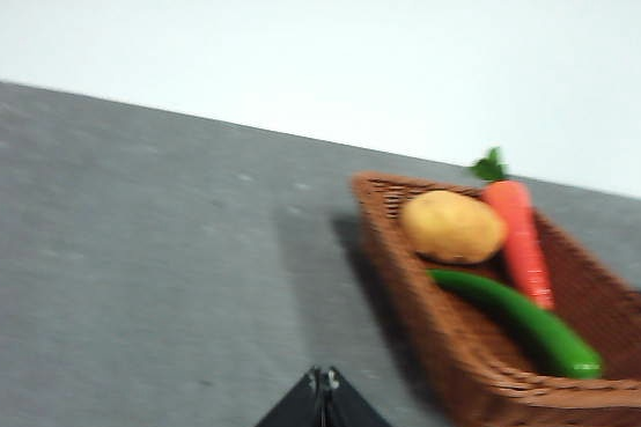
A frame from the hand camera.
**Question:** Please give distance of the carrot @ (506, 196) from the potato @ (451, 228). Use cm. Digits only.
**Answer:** 8.0

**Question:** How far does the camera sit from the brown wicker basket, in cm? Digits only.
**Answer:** 26.3

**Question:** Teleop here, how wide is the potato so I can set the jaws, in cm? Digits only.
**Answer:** 6.0

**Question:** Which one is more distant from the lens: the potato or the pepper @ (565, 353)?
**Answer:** potato

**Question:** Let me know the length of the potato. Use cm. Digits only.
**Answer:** 9.3

